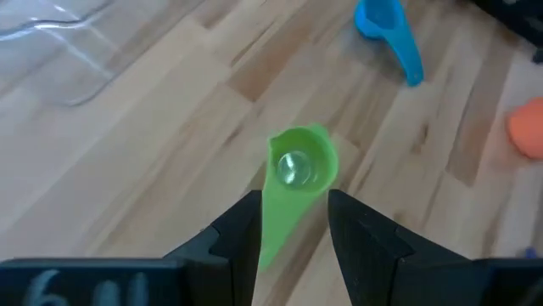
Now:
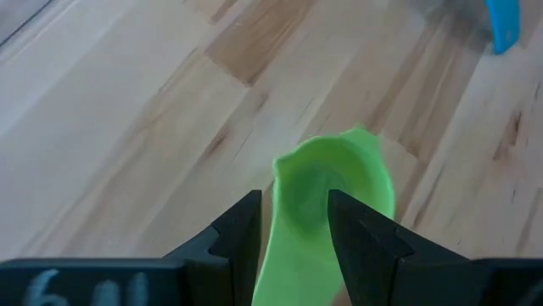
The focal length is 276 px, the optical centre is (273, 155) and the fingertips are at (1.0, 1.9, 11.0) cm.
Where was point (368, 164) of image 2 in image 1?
[324, 147]
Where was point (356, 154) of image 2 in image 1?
[316, 139]
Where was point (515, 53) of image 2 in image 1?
[423, 86]
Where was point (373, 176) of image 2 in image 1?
[327, 156]
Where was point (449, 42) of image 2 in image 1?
[379, 78]
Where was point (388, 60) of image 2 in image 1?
[339, 89]
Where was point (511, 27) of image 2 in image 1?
[417, 70]
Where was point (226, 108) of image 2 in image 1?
[239, 114]
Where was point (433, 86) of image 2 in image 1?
[368, 105]
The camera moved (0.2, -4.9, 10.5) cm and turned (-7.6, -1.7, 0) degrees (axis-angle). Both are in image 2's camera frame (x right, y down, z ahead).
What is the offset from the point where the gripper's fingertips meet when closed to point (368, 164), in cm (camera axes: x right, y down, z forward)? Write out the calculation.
Match in image 1: (324, 147)
Lens distortion: small
With the camera's turn undone = (324, 147) rotated by (7.6, 1.7, 0) degrees = (333, 110)
Disparity in y = 110 − 164 = -54 px
Pixels from centre = 110 − 155 = -45 px
Depth = (focal length × move down − pixels from centre × move ahead) / disparity = (276 × (-4.9) − (-45) × 10.5) / (-54) = (-1352.4 − (-472.5)) / (-54) = -879.9 / (-54) = 16.3 cm
Right of the camera = (x − centre x) × depth / focal length = (368 − 273) × 16.3 / 276 = 5.6 cm
Down from the camera = (y − centre y) × depth / focal length = (164 − 155) × 16.3 / 276 = 0.5 cm
From the fingertips = (right, down, depth) − fingertips = (5.6, 0.5, 16.3) − (1.0, 1.9, 11.0) = (4.6, -1.4, 5.3) cm
Between the fingers? no
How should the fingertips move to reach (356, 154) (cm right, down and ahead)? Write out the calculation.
Match in image 1: (316, 139)
Lens distortion: small
With the camera's turn undone = (316, 139) rotated by (7.6, 1.7, 0) degrees = (325, 102)
Disparity in y = 102 − 154 = -52 px
Pixels from centre = 102 − 155 = -53 px
Depth = (focal length × move down − pixels from centre × move ahead) / disparity = (276 × (-4.9) − (-53) × 10.5) / (-52) = (-1352.4 − (-556.5)) / (-52) = -795.9 / (-52) = 15.3 cm
Right of the camera = (x − centre x) × depth / focal length = (356 − 273) × 15.3 / 276 = 4.6 cm
Down from the camera = (y − centre y) × depth / focal length = (154 − 155) × 15.3 / 276 = -0.1 cm
From the fingertips = (right, down, depth) − fingertips = (4.6, -0.1, 15.3) − (1.0, 1.9, 11.0) = (3.6, -2.0, 4.3) cm
Between the fingers? no
